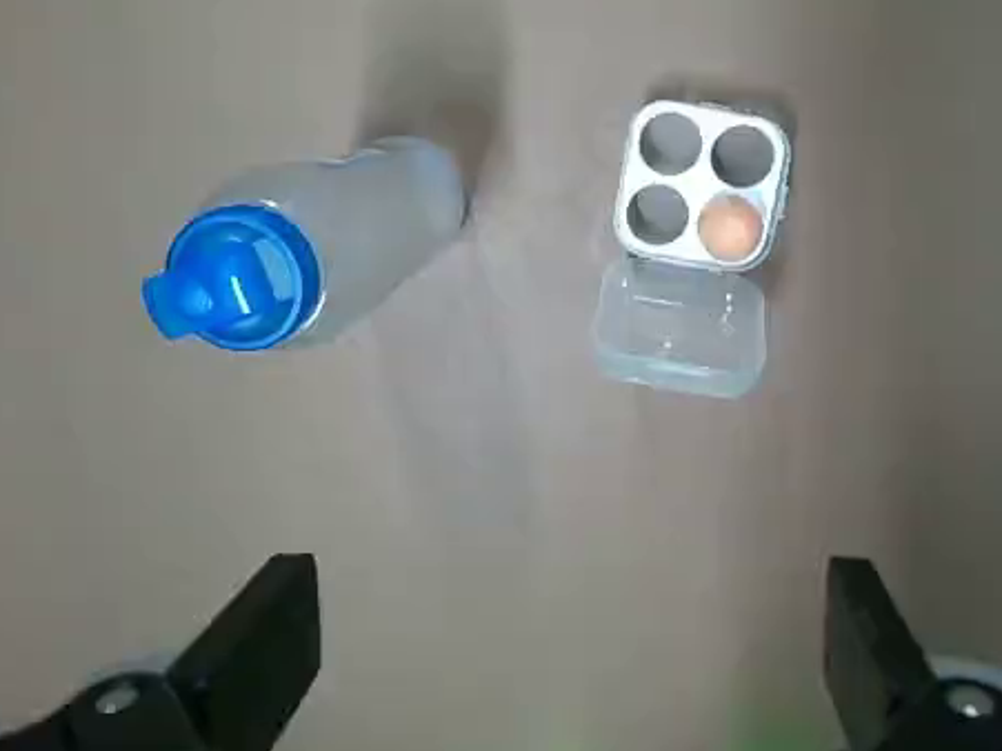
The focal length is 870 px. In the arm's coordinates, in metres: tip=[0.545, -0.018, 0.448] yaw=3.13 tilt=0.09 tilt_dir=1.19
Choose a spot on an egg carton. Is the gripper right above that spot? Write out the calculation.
Egg carton: pixel (692, 154)
Spot straight below the gripper: (644, 228)
Offset right in the picture ~ 0.030 m
Offset up in the picture ~ 0.048 m
Picture right, in the arm's axes = (cos(yaw), sin(yaw)) = (cos(3.13), sin(3.13)) = (-1.000, 0.012)
Picture up, in the arm's axes = (-sin(yaw), cos(yaw)) = (-0.012, -1.000)
Move = offset right * picture right + offset up * picture up = 0.030 * (-1.000, 0.012) + 0.048 * (-0.012, -1.000) = (-0.031, -0.048) m
New position = tip + move = (0.545, -0.018) + (-0.031, -0.048) = (0.514, -0.066) m
Length of the move = sqrt((-0.031)**2 + (-0.048)**2) = 0.057 m
Lined up (within 0.02 m)? 0.057 >= 0.02, so no
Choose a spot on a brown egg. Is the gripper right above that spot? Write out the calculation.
Brown egg: pixel (732, 223)
Spot straight below the gripper: (644, 228)
Offset right in the picture ~ 0.056 m
Offset up in the picture ~ 0.007 m
Picture right, in the arm's axes = (cos(yaw), sin(yaw)) = (cos(3.13), sin(3.13)) = (-1.000, 0.012)
Picture up, in the arm's axes = (-sin(yaw), cos(yaw)) = (-0.012, -1.000)
Move = offset right * picture right + offset up * picture up = 0.056 * (-1.000, 0.012) + 0.007 * (-0.012, -1.000) = (-0.056, -0.006) m
New position = tip + move = (0.545, -0.018) + (-0.056, -0.006) = (0.489, -0.024) m
Length of the move = sqrt((-0.056)**2 + (-0.006)**2) = 0.056 m
Lined up (within 0.02 m)? 0.056 >= 0.02, so no
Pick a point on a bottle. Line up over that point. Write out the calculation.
Bottle: pixel (296, 245)
Spot straight below the gripper: (644, 228)
Offset right in the picture ~ -0.143 m
Offset up in the picture ~ 0.023 m
Picture right, in the arm's axes = (cos(yaw), sin(yaw)) = (cos(3.13), sin(3.13)) = (-1.000, 0.012)
Picture up, in the arm's axes = (-sin(yaw), cos(yaw)) = (-0.012, -1.000)
Move = offset right * picture right + offset up * picture up = -0.143 * (-1.000, 0.012) + 0.023 * (-0.012, -1.000) = (0.143, -0.025) m
New position = tip + move = (0.545, -0.018) + (0.143, -0.025) = (0.688, -0.043) m
Length of the move = sqrt(0.143**2 + (-0.025)**2) = 0.145 m
Lined up already (within 0.02 m)? 0.145 >= 0.02, so no
